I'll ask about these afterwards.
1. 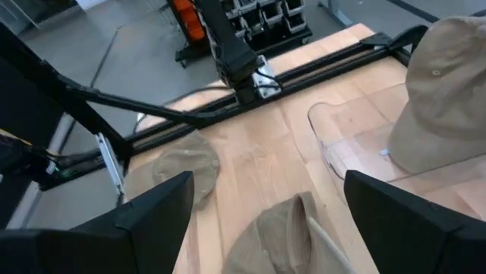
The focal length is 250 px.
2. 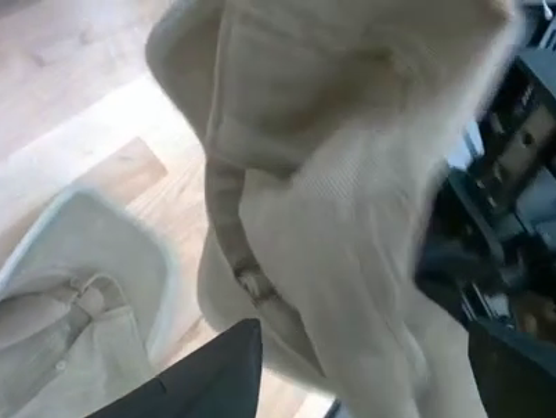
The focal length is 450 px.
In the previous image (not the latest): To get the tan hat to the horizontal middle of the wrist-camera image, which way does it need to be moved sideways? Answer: left
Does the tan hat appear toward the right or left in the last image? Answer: left
